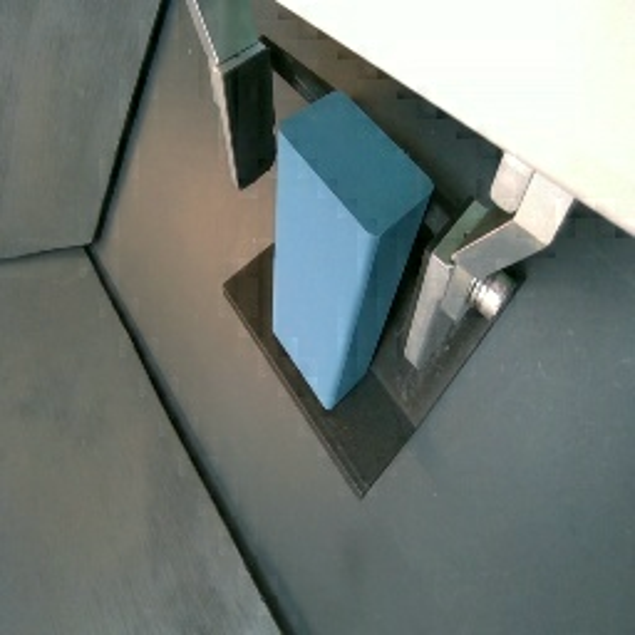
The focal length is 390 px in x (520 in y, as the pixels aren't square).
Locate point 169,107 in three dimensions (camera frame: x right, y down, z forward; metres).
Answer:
(-0.109, -0.123, 0.300)

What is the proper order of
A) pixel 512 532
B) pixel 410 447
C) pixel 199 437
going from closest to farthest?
pixel 512 532 < pixel 410 447 < pixel 199 437

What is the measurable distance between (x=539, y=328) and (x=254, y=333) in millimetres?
143

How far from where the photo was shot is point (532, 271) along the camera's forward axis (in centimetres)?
17.5

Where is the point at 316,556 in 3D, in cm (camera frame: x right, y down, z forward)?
(0.4, 11.7, 25.2)

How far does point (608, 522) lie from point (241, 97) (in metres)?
0.201

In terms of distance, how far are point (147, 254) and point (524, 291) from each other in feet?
0.927

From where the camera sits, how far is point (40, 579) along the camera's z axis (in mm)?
272

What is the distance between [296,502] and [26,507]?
0.208m

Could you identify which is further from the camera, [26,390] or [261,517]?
[26,390]

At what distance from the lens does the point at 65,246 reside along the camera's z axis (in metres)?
0.369

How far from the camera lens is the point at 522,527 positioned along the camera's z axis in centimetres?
18.4

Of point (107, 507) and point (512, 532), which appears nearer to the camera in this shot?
point (512, 532)

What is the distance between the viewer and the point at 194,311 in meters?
0.300

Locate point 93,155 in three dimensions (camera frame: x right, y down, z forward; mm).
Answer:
(-187, -105, 330)

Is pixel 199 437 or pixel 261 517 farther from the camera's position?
pixel 199 437

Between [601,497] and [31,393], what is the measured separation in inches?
15.48

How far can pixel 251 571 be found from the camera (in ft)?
0.907

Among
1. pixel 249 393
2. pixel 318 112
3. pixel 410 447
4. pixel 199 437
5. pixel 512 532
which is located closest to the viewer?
pixel 318 112

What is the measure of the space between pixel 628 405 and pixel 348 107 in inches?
5.78

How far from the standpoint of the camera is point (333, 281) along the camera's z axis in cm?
14.5

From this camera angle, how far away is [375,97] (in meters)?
0.209

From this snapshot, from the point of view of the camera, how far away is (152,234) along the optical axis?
32.2 centimetres
